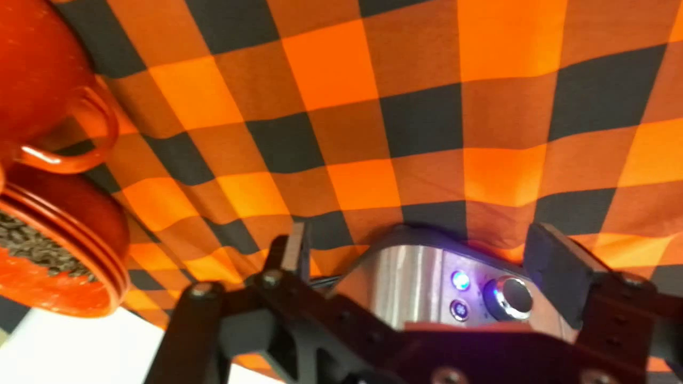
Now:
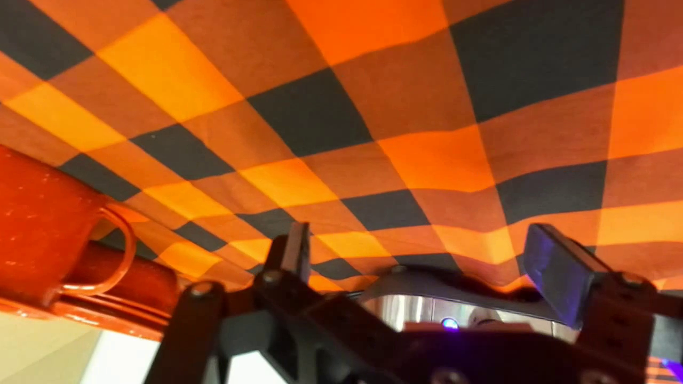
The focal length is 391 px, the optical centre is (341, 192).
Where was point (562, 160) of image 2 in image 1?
[629, 42]
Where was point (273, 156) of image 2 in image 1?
[337, 16]
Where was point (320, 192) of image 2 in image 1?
[365, 84]
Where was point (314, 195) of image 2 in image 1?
[355, 90]
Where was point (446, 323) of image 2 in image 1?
[455, 277]
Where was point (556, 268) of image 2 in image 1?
on the gripper
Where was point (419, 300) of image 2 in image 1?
[427, 250]
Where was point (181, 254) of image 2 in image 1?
[150, 194]
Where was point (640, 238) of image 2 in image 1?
[662, 175]
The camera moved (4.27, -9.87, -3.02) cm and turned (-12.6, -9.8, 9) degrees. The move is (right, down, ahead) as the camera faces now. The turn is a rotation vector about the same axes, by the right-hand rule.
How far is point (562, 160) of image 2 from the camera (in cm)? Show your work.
Match in image 1: (629, 42)
Lens distortion: small
Corrected for the turn = (629, 42) rotated by (12.6, 9.8, -9) degrees = (760, -174)
Shift in y = -174 - 160 = -334 px
Pixels from centre = -174 - 192 = -366 px
Depth = (focal length × move down - pixels from centre × move ahead) / shift = (391 × (-9.87) - (-366) × (-3.02)) / (-334) = (-3859.17 - 1105.32) / (-334) = -4964.49 / (-334) = 14.9 cm
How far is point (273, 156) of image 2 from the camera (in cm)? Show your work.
Match in image 1: (337, 16)
Lens distortion: small
Corrected for the turn = (337, 16) rotated by (12.6, 9.8, -9) degrees = (369, -105)
Shift in y = -105 - 156 = -261 px
Pixels from centre = -105 - 192 = -297 px
Depth = (focal length × move down - pixels from centre × move ahead) / shift = (391 × (-9.87) - (-297) × (-3.02)) / (-261) = (-3859.17 - 896.94) / (-261) = -4756.11 / (-261) = 18.2 cm
